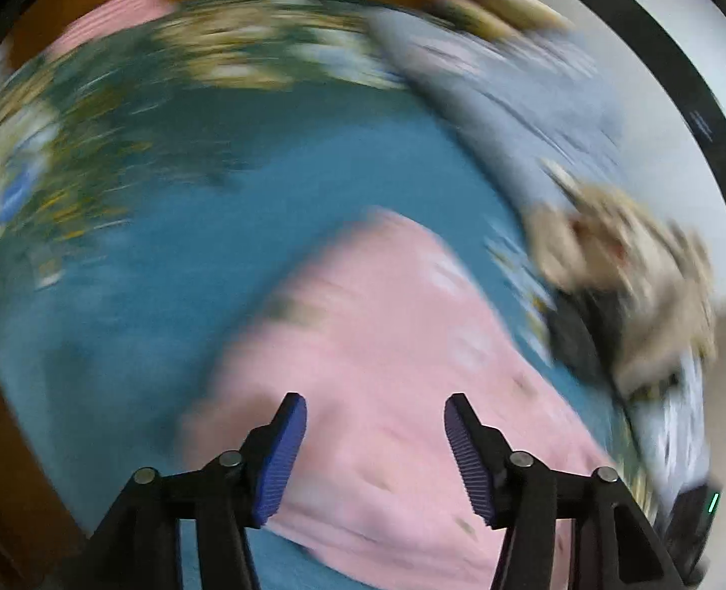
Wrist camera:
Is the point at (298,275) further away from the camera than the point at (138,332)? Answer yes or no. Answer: yes
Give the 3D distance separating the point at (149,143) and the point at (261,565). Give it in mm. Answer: 383 millimeters
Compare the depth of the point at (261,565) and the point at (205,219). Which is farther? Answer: the point at (205,219)
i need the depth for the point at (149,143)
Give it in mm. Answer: 228 millimeters
